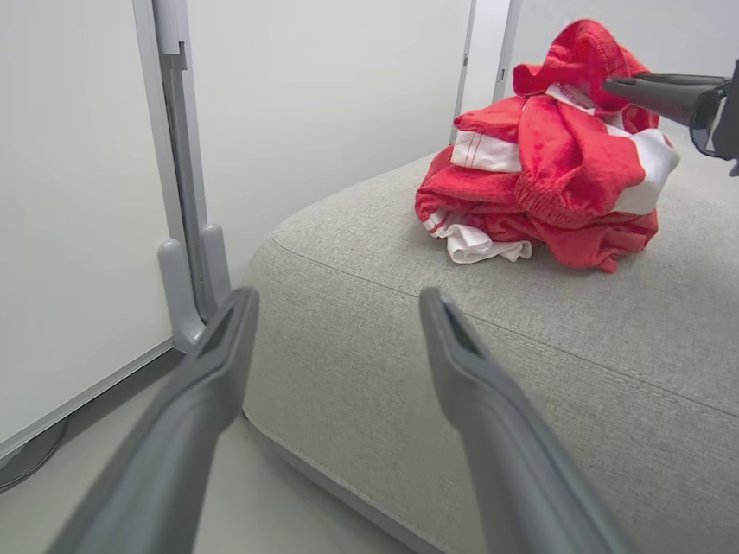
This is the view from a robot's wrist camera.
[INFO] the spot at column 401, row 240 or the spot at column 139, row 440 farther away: The spot at column 401, row 240
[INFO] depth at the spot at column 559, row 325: 0.29 m
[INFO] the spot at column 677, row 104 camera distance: 0.28 m
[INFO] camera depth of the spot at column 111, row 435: 0.59 m
